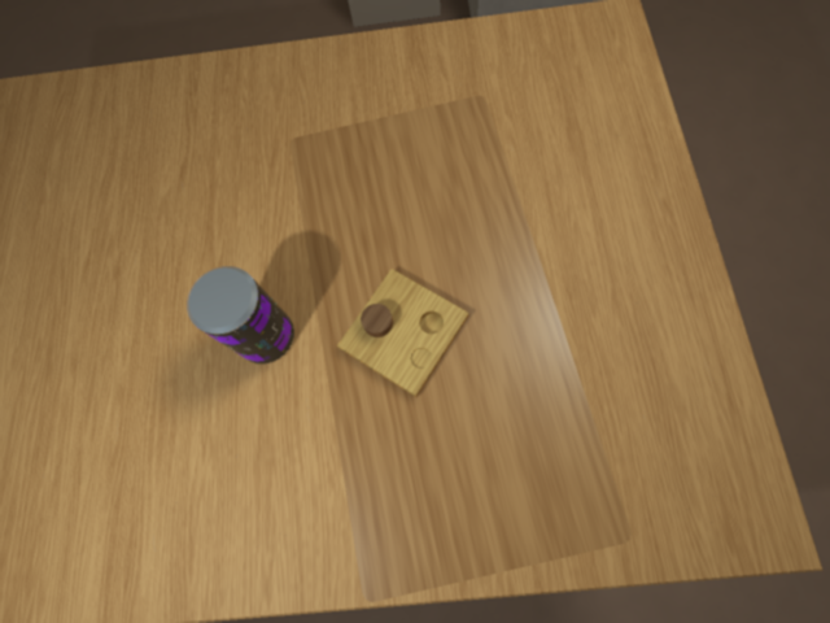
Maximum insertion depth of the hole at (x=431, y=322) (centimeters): 1.1 cm
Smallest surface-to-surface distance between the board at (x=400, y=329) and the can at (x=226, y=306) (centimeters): 5.2 cm
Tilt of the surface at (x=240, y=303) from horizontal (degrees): 0 degrees
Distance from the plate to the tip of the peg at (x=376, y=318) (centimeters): 1.7 cm
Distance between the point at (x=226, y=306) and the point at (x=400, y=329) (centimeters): 18.2 cm
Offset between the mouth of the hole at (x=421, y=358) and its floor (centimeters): 0.3 cm
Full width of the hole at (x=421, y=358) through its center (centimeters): 2.3 cm
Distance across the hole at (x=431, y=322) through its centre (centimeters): 2.6 cm
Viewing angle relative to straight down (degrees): 20 degrees
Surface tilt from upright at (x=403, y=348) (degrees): 89 degrees
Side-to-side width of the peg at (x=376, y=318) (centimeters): 3.3 cm
